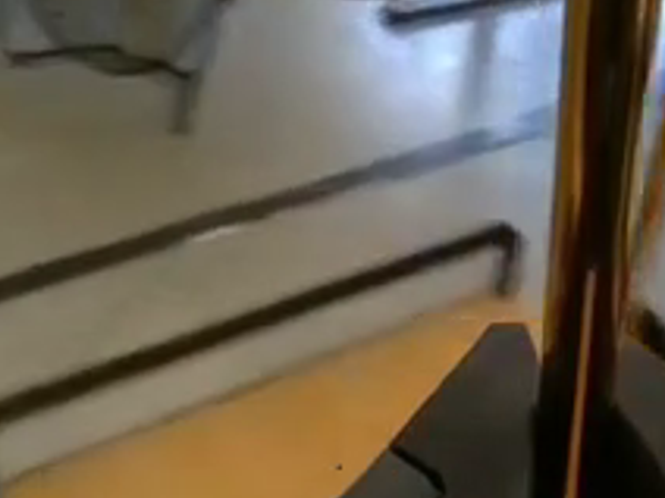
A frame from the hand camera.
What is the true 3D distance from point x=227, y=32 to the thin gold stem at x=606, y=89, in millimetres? 2787 millimetres or so.
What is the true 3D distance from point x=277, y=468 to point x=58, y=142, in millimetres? 2069 millimetres or so.
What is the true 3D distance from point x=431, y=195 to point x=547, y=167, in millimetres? 320 millimetres or so.
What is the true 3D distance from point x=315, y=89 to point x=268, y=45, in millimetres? 258 millimetres or so.
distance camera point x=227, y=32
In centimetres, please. The camera is 278 centimetres from point x=227, y=32.
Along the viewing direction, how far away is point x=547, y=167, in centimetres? About 234 centimetres.
